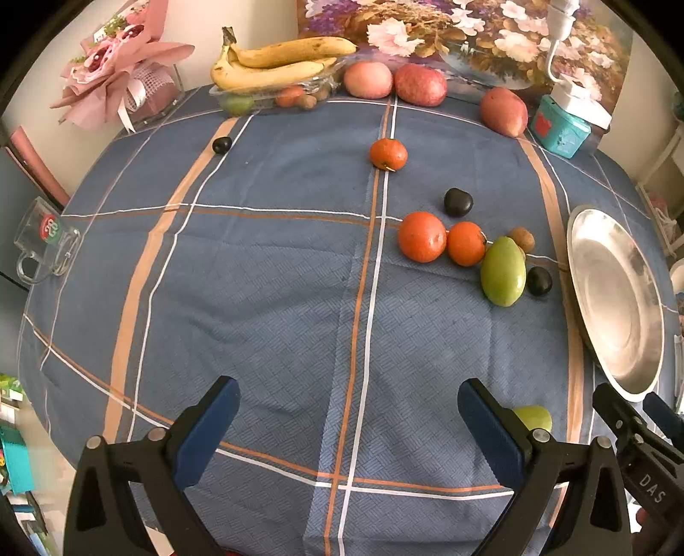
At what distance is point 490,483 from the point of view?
144mm

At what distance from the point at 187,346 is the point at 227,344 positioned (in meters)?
0.039

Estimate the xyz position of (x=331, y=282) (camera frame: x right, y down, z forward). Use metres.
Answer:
(-0.011, -0.014, 0.205)

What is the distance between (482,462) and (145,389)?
11.29 inches

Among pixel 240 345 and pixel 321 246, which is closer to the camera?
pixel 240 345

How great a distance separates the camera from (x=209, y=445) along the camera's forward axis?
72mm

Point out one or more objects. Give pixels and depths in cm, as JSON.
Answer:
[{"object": "blue plaid tablecloth", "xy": [265, 300], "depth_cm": 20.1}]

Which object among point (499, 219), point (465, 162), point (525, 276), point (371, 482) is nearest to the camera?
point (371, 482)

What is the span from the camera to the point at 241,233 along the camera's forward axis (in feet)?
0.737

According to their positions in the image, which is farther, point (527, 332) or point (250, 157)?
point (250, 157)

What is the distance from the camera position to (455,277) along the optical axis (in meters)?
0.205

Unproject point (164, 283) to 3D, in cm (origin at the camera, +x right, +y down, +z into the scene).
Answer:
(-17.4, -1.6, 20.9)

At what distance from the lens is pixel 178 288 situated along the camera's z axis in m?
0.207

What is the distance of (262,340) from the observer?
0.189m

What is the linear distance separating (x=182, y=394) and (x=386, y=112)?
0.395 m

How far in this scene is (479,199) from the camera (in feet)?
0.768

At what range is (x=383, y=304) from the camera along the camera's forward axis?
0.647 ft

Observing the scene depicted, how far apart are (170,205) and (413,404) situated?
322 millimetres
